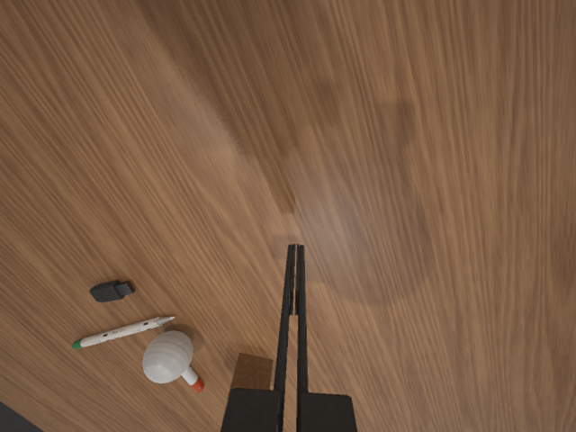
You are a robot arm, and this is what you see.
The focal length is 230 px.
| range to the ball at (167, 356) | 202 mm |
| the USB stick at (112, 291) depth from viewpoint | 207 mm |
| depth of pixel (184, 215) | 183 mm |
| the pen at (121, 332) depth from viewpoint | 230 mm |
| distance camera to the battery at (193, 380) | 254 mm |
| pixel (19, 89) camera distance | 152 mm |
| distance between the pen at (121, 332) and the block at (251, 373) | 138 mm |
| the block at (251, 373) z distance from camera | 228 mm |
